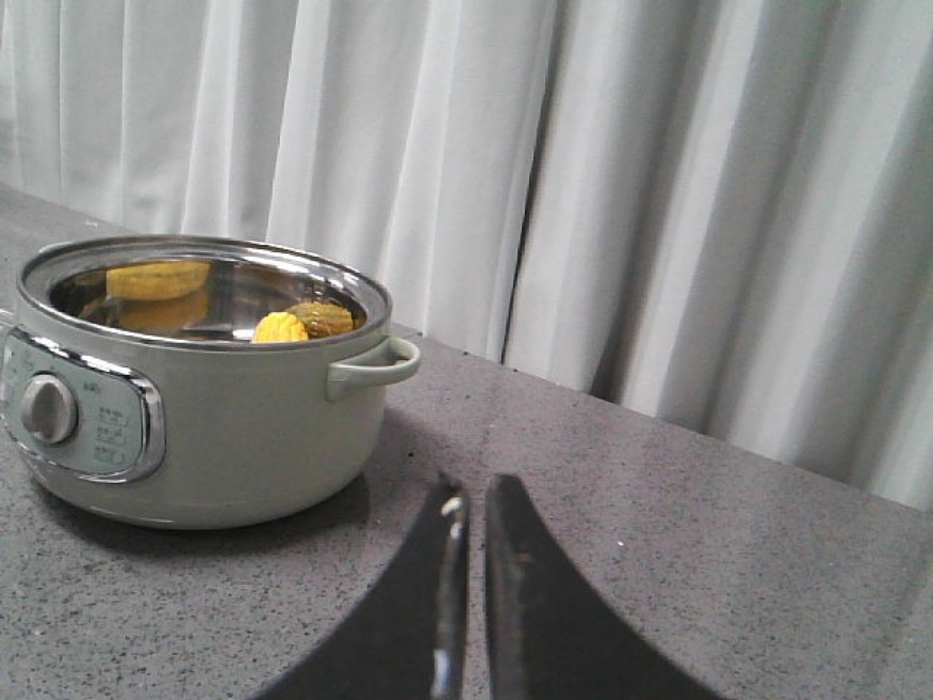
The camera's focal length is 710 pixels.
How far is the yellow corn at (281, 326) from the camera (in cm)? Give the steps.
True size ≈ 3.8 cm
Endpoints: (256, 329), (304, 325)
Apparent size = √((304 - 256)² + (329 - 325)²) = 48 px
Distance from the camera = focal length · true size / apparent size = 710 · 3.8 / 48 = 56.2 cm
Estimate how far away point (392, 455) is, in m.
0.588
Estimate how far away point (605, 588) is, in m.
0.470
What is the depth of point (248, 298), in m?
0.596
